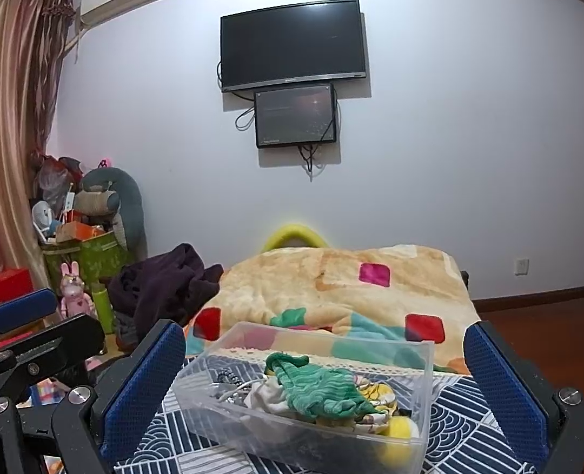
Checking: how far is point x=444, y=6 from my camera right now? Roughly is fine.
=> 132 centimetres.
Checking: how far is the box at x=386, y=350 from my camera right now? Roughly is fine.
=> 40 centimetres.
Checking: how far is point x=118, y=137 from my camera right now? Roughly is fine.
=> 180 centimetres.
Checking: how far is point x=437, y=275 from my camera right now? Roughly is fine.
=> 86 centimetres.
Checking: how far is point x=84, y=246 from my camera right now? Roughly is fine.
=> 145 centimetres.
